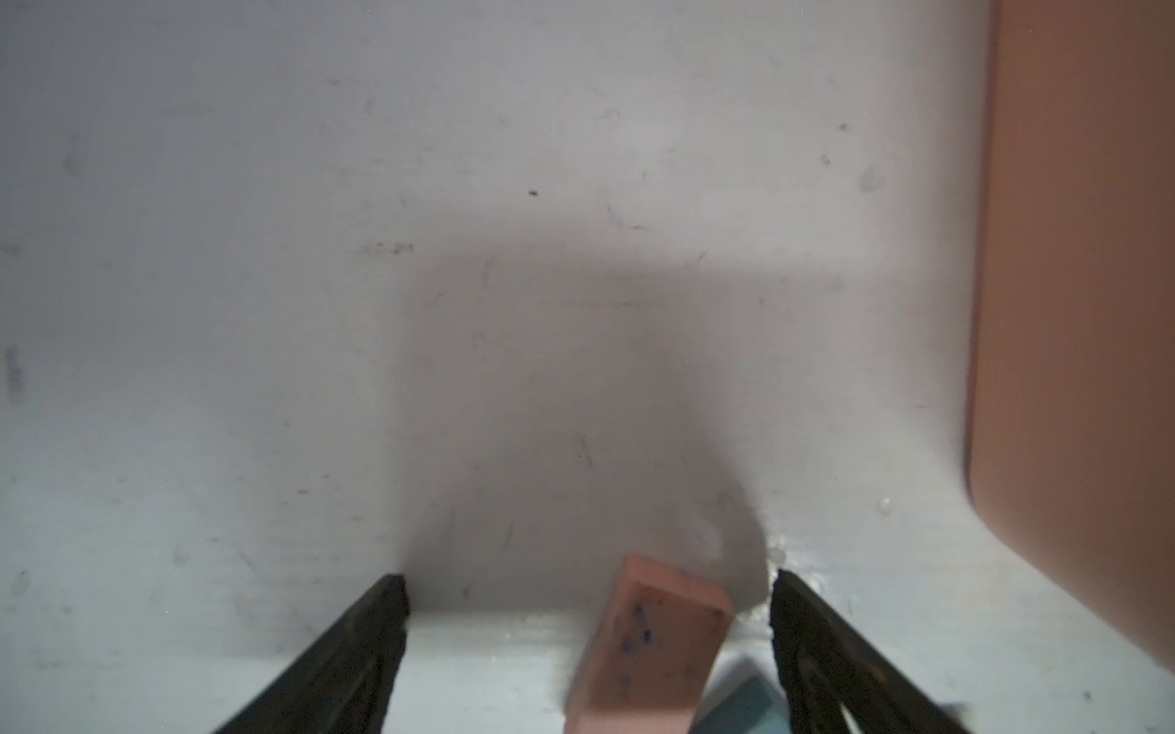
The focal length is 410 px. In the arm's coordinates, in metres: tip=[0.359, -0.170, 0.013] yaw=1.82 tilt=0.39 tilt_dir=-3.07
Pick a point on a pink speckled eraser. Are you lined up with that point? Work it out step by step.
Pink speckled eraser: at (646, 666)
Spot straight below the gripper: (584, 585)
Error right in the image ≈ 0.013 m
Error up in the image ≈ -0.011 m
Image right, in the arm's axes = (cos(yaw), sin(yaw)) = (cos(1.82), sin(1.82)) = (-0.247, 0.969)
Image up, in the arm's axes = (-sin(yaw), cos(yaw)) = (-0.969, -0.247)
Move = error right * image right + error up * image up = 0.013 * (-0.247, 0.969) + (-0.011) * (-0.969, -0.247) = (0.007, 0.015) m
Goal = tip + move = (0.359, -0.170) + (0.007, 0.015) = (0.366, -0.155) m
Distance to move = sqrt(0.007^2 + 0.015^2) = 0.017 m
Lined up (within 0.02 m)? 0.017 < 0.02, so yes
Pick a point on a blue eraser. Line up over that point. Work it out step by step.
Blue eraser: at (753, 712)
Spot straight below the gripper: (584, 585)
Error right in the image ≈ 0.039 m
Error up in the image ≈ -0.025 m
Image right, in the arm's axes = (cos(yaw), sin(yaw)) = (cos(1.82), sin(1.82)) = (-0.247, 0.969)
Image up, in the arm's axes = (-sin(yaw), cos(yaw)) = (-0.969, -0.247)
Move = error right * image right + error up * image up = 0.039 * (-0.247, 0.969) + (-0.025) * (-0.969, -0.247) = (0.015, 0.044) m
Goal = tip + move = (0.359, -0.170) + (0.015, 0.044) = (0.374, -0.126) m
Distance to move = sqrt(0.015^2 + 0.044^2) = 0.046 m
Lined up before moving (within 0.02 m)? 0.046 >= 0.02, so no
